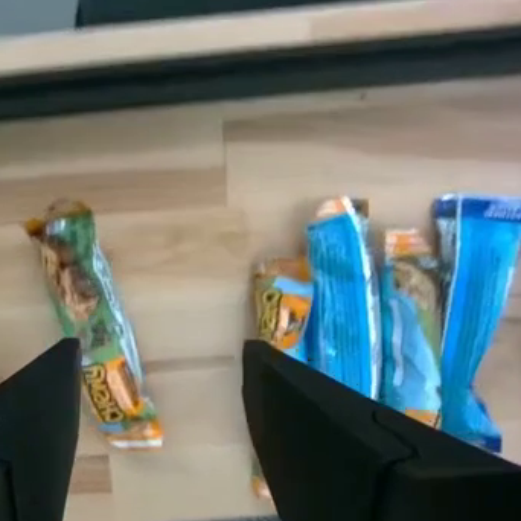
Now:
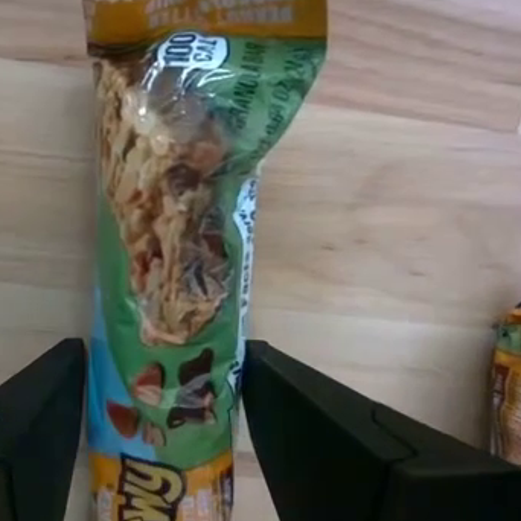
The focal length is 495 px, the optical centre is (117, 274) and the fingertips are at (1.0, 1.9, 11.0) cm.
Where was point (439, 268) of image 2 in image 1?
[218, 262]
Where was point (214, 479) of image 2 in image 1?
[117, 366]
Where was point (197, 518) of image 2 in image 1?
[116, 383]
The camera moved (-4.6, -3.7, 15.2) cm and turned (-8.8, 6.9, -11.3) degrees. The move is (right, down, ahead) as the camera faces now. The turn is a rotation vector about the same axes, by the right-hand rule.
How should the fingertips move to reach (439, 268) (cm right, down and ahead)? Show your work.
In image 1: (218, 262)
Lens distortion: small
With the camera's turn undone = (218, 262) rotated by (8.8, -6.9, 11.3) degrees = (166, 201)
Parallax in x = 166 - 439 = -273 px
Pixels from centre = 166 - 117 = 49 px
Depth = (focal length × move right - pixels from centre × move ahead) / parallax = (495 × (-4.6) - 49 × 15.2) / (-273) = (-2277 - 744.8) / (-273) = -3021.8 / (-273) = 11.1 cm
Right of the camera = (x - centre x) × depth / focal length = (439 - 117) × 11.1 / 495 = 7.2 cm
Down from the camera = (y - centre y) × depth / focal length = (268 - 274) × 11.1 / 495 = -0.1 cm
Offset = (right, down, depth) - fingertips = (7.2, -0.1, 11.1) - (1.0, 1.9, 11.0) = (6.2, -2.0, 0.1) cm
Between the fingers? no
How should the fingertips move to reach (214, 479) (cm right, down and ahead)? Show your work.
In image 1: (117, 366)
Lens distortion: small
With the camera's turn undone = (117, 366) rotated by (8.8, -6.9, 11.3) degrees = (47, 282)
Parallax in y = 282 - 479 = -197 px
Pixels from centre = 282 - 274 = 8 px
Depth = (focal length × move down - pixels from centre × move ahead) / parallax = (495 × (-3.7) - 8 × 15.2) / (-197) = (-1831.5 - 121.6) / (-197) = -1953.1 / (-197) = 9.9 cm
Right of the camera = (x - centre x) × depth / focal length = (214 - 117) × 9.9 / 495 = 1.9 cm
Down from the camera = (y - centre y) × depth / focal length = (479 - 274) × 9.9 / 495 = 4.1 cm
Offset = (right, down, depth) - fingertips = (1.9, 4.1, 9.9) - (1.0, 1.9, 11.0) = (0.9, 2.2, -1.1) cm
Between the fingers? maybe
